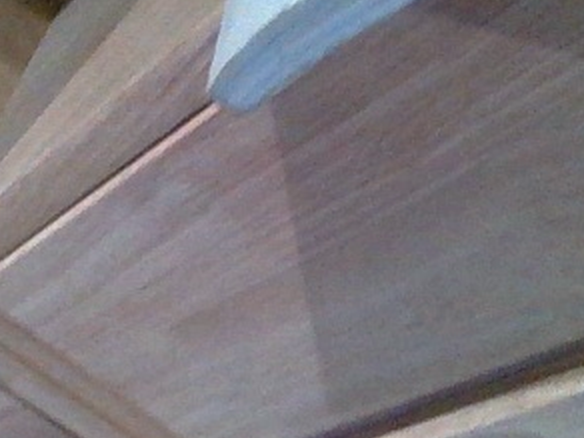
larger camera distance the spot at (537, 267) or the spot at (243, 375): The spot at (243, 375).
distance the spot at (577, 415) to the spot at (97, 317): 6.8in.
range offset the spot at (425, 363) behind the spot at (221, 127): 2.5in.
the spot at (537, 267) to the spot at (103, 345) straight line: 5.7in.
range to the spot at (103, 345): 10.9in.
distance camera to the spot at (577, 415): 11.4in.
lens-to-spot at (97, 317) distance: 10.5in.
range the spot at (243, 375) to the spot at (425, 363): 2.5in.
